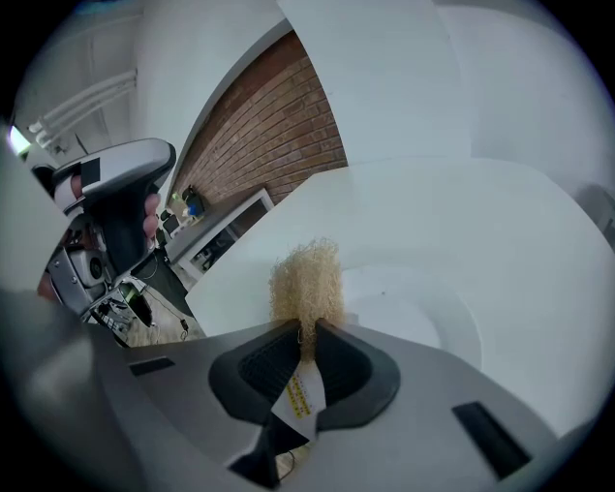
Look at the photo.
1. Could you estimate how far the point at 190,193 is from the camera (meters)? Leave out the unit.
1.555
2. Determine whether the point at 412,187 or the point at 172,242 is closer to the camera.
point at 412,187
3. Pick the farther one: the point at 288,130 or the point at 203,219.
point at 203,219
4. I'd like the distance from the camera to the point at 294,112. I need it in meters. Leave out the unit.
0.555
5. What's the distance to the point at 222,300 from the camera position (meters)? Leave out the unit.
0.200
